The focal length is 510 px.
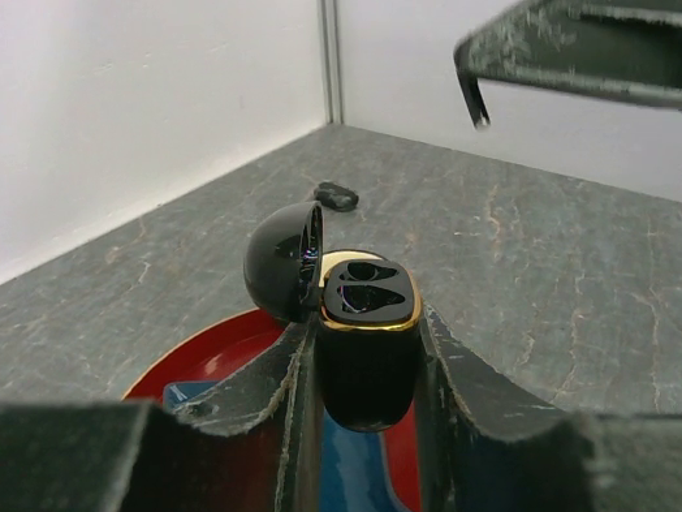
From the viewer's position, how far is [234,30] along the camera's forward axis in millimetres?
772

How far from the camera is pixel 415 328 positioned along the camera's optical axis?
11.0cm

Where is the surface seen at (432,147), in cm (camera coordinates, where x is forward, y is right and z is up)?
(84.5, 15.4, 18.1)

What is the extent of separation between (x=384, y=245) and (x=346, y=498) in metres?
0.334

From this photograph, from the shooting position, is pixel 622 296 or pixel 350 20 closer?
pixel 622 296

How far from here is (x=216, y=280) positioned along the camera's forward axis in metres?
0.571

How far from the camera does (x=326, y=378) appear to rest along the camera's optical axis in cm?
11.4

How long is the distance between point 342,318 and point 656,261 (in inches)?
22.21

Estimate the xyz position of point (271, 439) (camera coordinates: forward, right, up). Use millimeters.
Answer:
(64, -9, -23)

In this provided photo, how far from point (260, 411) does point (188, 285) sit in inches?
20.25

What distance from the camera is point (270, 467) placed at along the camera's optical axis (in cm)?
6.3

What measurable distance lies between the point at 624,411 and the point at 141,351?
423 mm

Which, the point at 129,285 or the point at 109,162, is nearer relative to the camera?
the point at 129,285

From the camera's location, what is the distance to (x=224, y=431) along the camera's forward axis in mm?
62

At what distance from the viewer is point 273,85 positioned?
868 mm

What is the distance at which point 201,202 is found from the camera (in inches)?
28.60

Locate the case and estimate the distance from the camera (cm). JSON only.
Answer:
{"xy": [366, 353], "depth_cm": 10.9}

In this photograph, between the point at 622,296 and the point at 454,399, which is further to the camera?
the point at 622,296
